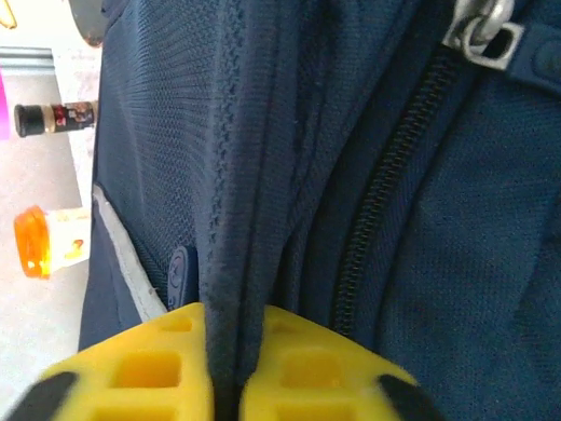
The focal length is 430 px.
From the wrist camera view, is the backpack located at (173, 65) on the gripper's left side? Yes
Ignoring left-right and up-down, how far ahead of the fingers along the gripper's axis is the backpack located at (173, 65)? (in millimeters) 37mm
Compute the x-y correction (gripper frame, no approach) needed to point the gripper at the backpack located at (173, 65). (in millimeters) Left 14mm and up 50mm
